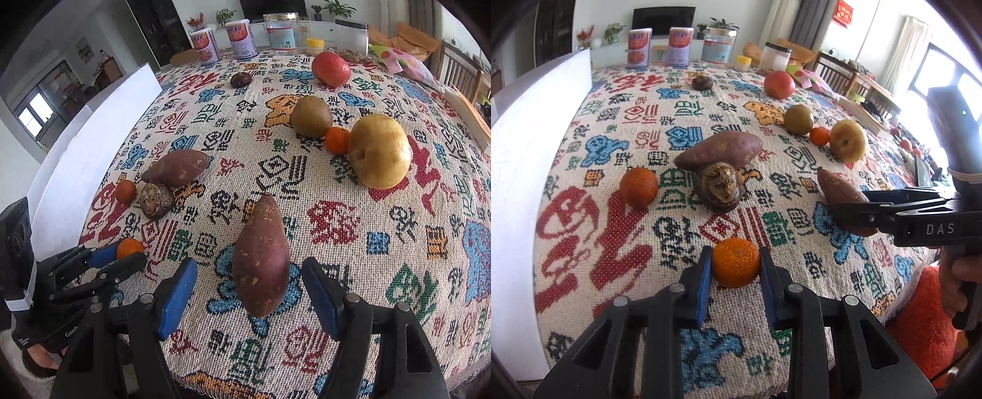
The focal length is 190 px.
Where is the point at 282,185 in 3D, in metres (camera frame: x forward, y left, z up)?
(0.177, -0.032, 0.025)

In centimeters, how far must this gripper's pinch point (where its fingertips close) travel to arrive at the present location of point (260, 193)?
7.3

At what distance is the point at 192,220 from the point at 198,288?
6.6 cm

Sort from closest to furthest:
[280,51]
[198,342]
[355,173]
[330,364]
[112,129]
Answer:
[330,364] → [198,342] → [355,173] → [112,129] → [280,51]

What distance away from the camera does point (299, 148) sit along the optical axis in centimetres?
19.5

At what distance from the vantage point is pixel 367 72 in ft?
0.87

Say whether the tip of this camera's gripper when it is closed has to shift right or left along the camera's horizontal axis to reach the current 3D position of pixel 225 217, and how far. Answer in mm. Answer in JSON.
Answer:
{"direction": "left", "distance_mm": 22}

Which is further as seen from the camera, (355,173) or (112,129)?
(112,129)

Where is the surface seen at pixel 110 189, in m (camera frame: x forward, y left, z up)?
(0.246, 0.223, 0.036)

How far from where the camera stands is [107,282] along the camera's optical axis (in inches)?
4.52

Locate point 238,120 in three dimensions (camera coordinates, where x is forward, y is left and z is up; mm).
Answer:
(238, 13, 124)

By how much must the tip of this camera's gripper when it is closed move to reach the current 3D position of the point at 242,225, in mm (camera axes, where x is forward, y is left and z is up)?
(37, 7, 24)

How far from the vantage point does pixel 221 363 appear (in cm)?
11.2

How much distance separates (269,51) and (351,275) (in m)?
0.58

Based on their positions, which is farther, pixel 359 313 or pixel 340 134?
pixel 340 134

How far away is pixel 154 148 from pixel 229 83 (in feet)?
0.66

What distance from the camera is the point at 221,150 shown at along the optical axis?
0.22m

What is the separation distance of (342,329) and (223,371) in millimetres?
109

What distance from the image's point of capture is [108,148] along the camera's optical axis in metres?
0.27

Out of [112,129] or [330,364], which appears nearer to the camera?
[330,364]

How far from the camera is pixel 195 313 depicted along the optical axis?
13.7 cm

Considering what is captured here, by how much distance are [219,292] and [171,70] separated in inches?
29.85

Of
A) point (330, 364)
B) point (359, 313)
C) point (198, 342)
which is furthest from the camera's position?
point (198, 342)

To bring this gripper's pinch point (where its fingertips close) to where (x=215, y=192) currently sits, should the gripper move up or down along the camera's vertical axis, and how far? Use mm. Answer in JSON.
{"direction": "up", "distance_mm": 56}

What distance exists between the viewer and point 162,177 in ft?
0.59

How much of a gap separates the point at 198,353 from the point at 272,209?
0.439 feet

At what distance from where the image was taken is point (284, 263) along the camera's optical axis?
0.12 m
